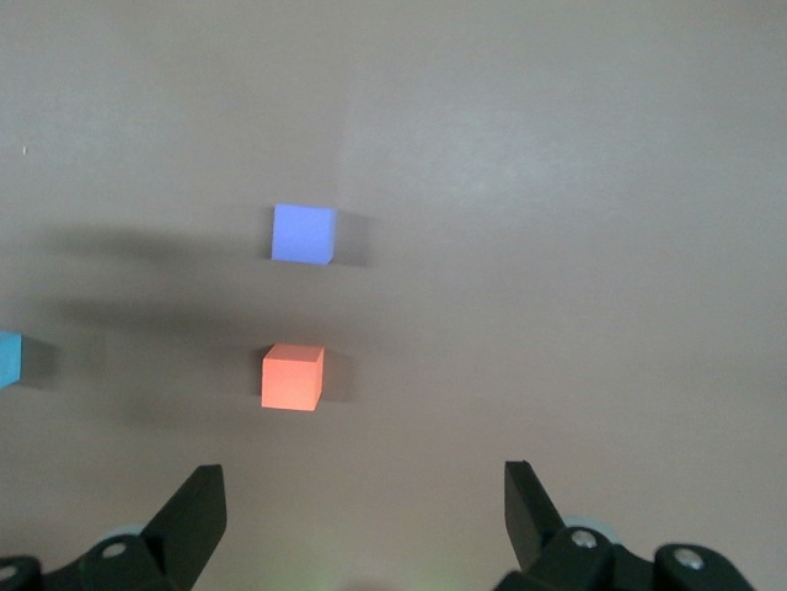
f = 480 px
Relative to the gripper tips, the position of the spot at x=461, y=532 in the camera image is lower.
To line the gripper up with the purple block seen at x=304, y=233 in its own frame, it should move 9 centimeters to the left and 9 centimeters up.
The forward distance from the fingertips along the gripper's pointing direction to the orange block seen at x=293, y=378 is 38 centimeters.
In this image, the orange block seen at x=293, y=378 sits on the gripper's left.
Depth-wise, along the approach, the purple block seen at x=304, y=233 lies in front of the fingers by 36 centimeters.
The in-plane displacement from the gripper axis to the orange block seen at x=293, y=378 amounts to 11 centimeters to the left and 8 centimeters down.
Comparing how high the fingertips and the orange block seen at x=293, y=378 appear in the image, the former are lower.
